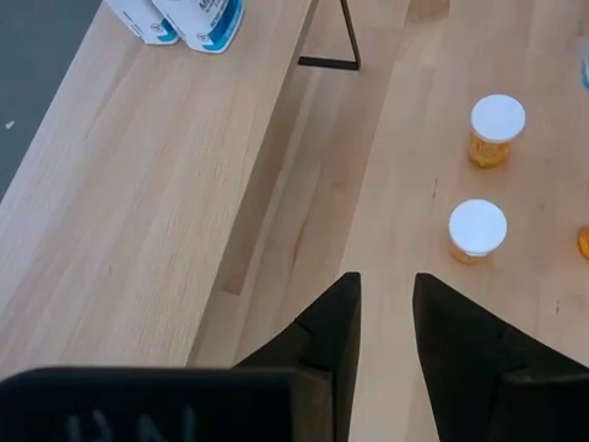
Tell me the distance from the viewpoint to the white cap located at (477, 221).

Looks like 12.6 in.

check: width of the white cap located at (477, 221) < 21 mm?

no

